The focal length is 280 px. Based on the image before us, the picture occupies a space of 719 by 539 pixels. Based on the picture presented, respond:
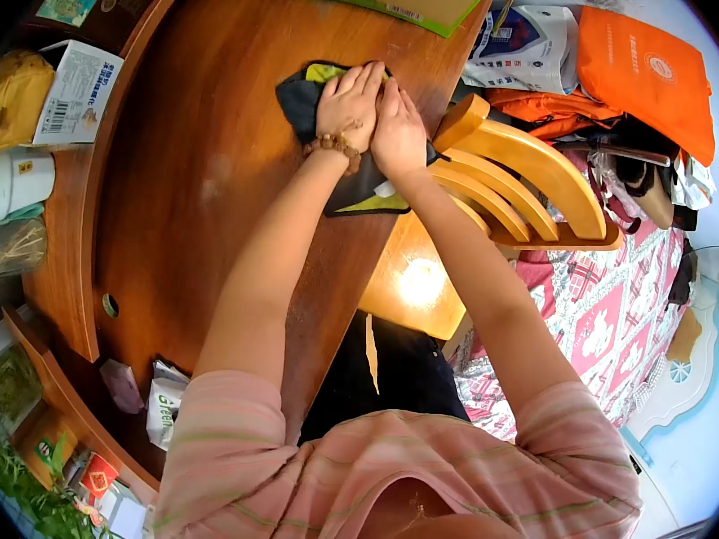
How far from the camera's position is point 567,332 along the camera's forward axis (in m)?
0.815

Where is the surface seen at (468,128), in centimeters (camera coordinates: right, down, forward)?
(14.3, -18.6, 31.0)

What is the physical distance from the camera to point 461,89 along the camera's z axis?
0.651m

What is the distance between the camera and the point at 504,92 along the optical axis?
0.556 metres

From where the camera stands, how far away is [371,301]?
80.4 cm

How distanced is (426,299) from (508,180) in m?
0.447

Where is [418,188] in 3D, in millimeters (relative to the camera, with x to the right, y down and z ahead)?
(78, -106, 348)

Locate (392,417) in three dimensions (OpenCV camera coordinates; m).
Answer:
(0.035, 0.159, 0.267)

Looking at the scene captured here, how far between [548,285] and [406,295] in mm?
504

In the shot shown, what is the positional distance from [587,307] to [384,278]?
81.0 centimetres

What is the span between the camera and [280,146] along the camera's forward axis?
0.379 meters

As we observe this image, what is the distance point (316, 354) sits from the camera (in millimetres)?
492

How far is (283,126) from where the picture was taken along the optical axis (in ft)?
1.207

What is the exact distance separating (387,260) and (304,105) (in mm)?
515

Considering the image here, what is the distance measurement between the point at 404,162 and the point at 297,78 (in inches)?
8.08

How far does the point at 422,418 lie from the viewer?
0.255 meters

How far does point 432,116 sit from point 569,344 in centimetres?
100.3

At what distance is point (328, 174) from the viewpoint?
1.071ft
